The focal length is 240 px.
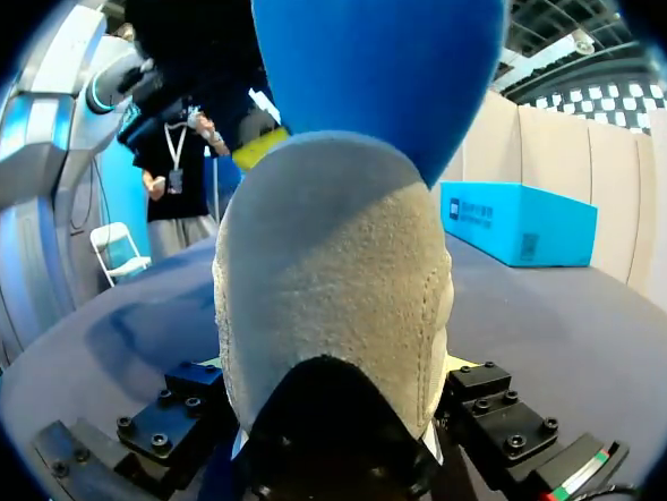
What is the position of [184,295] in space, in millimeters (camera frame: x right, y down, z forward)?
(-180, 51, 243)

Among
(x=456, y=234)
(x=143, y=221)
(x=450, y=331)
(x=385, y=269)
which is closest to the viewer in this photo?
(x=385, y=269)

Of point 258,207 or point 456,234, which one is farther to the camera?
point 456,234

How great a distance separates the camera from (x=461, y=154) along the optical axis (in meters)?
1.54

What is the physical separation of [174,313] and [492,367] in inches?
10.28

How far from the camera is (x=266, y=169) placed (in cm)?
6.1

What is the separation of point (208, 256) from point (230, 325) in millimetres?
392

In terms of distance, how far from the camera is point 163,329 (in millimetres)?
170

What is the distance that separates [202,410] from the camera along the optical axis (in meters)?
0.06

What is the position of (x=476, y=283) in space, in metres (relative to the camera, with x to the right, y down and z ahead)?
(0.184, 0.041, 0.266)

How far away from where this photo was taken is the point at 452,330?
175 millimetres

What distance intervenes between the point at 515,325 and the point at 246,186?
0.778 feet

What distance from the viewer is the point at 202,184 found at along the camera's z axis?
1.11 m

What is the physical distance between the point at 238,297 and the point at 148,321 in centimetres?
20.7

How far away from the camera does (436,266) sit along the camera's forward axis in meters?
0.06

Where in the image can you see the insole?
[379,66]

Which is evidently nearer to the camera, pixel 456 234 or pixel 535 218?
pixel 535 218

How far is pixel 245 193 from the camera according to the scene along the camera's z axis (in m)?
0.06
